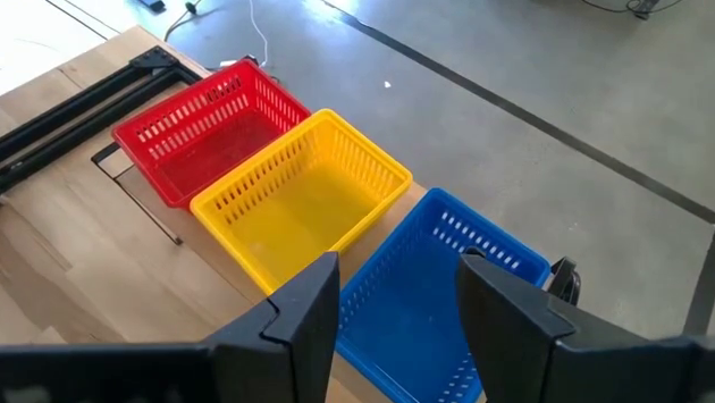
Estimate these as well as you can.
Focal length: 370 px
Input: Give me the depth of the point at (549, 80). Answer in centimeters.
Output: about 200.0 centimeters
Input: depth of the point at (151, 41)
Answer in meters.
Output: about 0.694 meters
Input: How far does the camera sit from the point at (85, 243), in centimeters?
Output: about 49.8 centimeters
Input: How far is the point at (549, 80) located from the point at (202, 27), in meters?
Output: about 1.932 meters
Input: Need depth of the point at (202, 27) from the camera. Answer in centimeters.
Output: about 204.7 centimeters
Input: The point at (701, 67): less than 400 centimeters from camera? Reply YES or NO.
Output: YES
